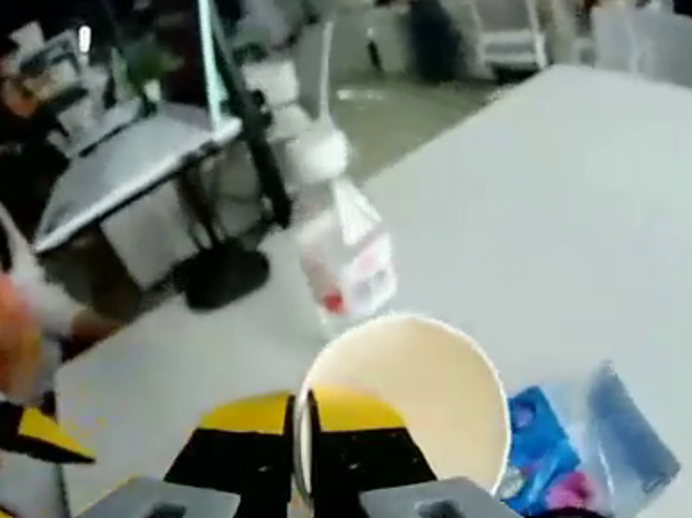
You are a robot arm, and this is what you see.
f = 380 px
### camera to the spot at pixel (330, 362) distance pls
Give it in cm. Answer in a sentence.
Measured from the camera, the spot at pixel (330, 362) is 11.1 cm away.

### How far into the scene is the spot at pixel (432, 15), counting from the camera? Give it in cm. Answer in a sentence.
Looking through the camera, the spot at pixel (432, 15) is about 290.6 cm away.

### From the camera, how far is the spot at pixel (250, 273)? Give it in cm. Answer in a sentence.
In this image, the depth of the spot at pixel (250, 273) is roughly 38.1 cm.

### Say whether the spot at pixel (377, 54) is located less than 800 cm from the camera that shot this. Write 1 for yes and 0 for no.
1

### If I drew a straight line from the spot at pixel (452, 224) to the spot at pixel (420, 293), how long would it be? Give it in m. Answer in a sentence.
The vector from the spot at pixel (452, 224) to the spot at pixel (420, 293) has a length of 0.104 m.

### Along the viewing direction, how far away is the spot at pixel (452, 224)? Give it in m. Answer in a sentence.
Seen from the camera, the spot at pixel (452, 224) lies at a depth of 0.398 m.

